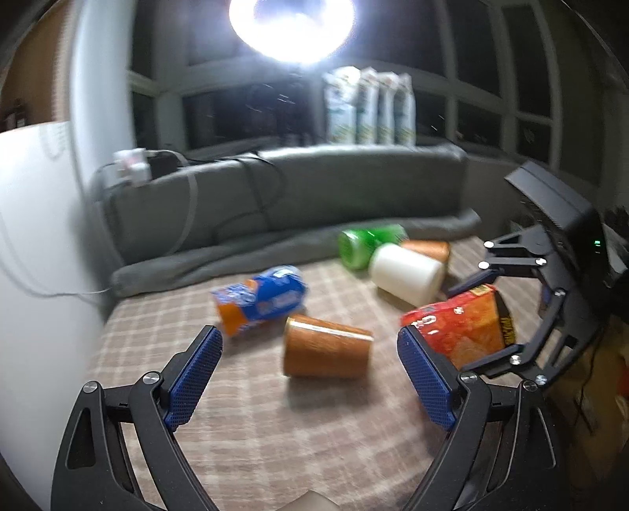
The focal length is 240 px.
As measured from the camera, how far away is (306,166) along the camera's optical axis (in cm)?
42.2

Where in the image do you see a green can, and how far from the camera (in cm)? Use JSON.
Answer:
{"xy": [370, 244], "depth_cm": 40.4}

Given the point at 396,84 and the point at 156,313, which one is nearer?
the point at 156,313

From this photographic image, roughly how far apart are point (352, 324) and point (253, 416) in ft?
0.590

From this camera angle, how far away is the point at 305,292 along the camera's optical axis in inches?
12.90

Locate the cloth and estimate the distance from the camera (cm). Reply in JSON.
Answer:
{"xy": [275, 425], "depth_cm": 20.2}

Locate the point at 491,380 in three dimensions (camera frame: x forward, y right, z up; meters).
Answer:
(0.203, 0.217, -0.143)

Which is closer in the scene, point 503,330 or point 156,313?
point 503,330

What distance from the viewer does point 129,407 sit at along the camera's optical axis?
0.052 meters

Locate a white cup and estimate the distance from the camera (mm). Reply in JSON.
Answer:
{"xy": [409, 273], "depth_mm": 312}

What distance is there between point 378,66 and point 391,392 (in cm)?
141.3

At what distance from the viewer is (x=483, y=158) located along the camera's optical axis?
1.644 ft

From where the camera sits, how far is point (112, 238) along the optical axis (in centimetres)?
37.7

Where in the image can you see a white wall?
(38, 272)

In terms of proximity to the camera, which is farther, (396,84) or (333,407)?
(396,84)

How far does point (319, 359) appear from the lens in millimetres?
221

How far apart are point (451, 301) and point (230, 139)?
1.201 metres

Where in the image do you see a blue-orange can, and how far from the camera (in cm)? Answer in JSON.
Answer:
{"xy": [260, 299], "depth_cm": 29.8}

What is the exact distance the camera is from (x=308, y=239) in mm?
451

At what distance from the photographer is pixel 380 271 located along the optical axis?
0.345m

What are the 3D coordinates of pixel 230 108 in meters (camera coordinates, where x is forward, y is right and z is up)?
(0.966, -0.390, 0.750)

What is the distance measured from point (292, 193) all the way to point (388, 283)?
0.784ft

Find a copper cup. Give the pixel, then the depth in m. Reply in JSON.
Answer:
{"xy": [326, 346], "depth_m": 0.223}
